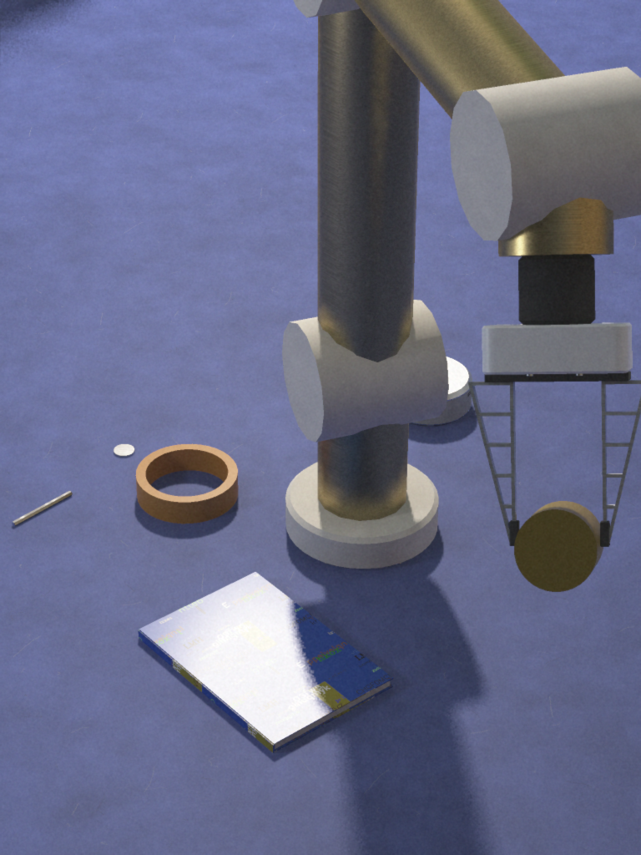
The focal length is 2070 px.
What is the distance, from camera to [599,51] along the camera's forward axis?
9.067 feet

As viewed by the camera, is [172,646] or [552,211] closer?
[552,211]

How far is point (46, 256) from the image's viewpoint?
2289mm

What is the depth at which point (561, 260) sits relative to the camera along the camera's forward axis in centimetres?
140.9

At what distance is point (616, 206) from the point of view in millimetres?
1413

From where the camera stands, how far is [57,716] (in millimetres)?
1658

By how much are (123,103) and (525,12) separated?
2.013ft

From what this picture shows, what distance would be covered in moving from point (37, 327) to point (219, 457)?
34.1 cm

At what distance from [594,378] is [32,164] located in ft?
3.99

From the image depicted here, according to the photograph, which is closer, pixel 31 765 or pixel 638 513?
pixel 31 765

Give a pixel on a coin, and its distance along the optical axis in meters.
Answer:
[123,450], 1.970 meters

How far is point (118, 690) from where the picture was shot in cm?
168.5

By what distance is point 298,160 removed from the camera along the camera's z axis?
2.49 meters

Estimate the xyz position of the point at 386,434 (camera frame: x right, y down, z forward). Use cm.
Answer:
(5.7, 0.6, 177.7)

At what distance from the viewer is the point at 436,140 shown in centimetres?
253.6

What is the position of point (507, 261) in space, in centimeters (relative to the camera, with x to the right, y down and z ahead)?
(20.6, -18.3, 228.3)

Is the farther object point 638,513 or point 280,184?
point 280,184

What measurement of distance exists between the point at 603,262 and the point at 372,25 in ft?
2.55
